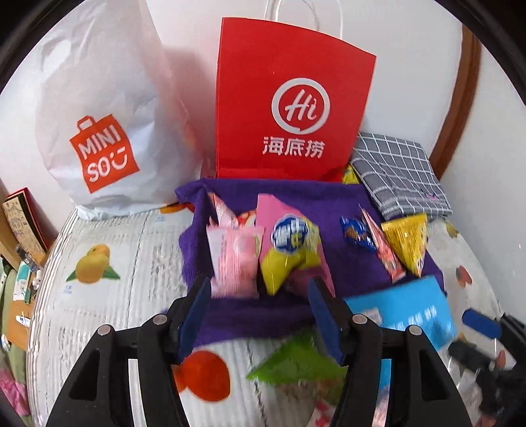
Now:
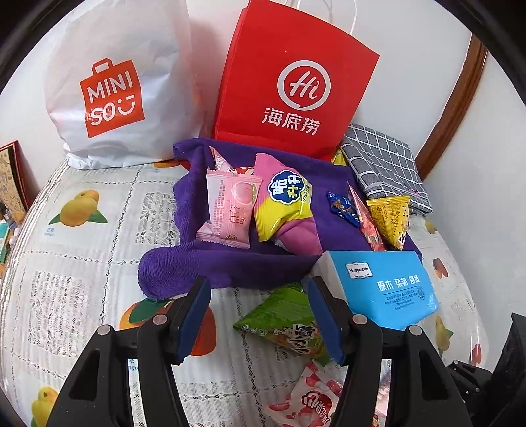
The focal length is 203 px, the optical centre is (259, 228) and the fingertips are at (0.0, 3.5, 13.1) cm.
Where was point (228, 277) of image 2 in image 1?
[239, 330]
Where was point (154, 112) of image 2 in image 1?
[147, 163]
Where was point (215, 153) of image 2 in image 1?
[215, 200]
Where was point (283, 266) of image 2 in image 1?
[292, 320]
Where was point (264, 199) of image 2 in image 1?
[268, 250]
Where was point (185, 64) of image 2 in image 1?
[168, 107]
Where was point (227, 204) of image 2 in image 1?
[230, 260]
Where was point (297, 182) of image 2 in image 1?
[300, 229]
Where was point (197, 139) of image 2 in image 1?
[198, 181]
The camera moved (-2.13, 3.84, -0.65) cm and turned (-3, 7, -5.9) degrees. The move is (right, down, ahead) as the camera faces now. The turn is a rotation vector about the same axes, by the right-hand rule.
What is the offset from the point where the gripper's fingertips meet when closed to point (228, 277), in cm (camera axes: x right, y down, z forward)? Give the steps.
In image 1: (239, 330)
Lens distortion: too large to triangulate
Depth ~ 16.8 cm
Right of the camera = (x - centre x) * depth / focal length = (228 - 259) * 16.8 / 203 = -2.6 cm
Down from the camera = (y - centre y) * depth / focal length = (277 - 228) * 16.8 / 203 = 4.1 cm
From the fingertips = (right, down, depth) - fingertips = (-2.6, 4.1, 16.8) - (0.0, 3.5, 13.1) = (-2.6, 0.6, 3.7) cm
Between the fingers? no
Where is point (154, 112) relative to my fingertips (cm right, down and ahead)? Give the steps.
In image 1: (147, 163)
Lens distortion: too large to triangulate
Depth ~ 19.8 cm
Right of the camera ~ -13.2 cm
Down from the camera ~ -14.5 cm
From the fingertips = (right, down, depth) - fingertips = (-13.2, -14.5, 19.8) - (0.0, 3.5, 13.1) = (-13.2, -18.0, 6.7) cm
Between the fingers? no
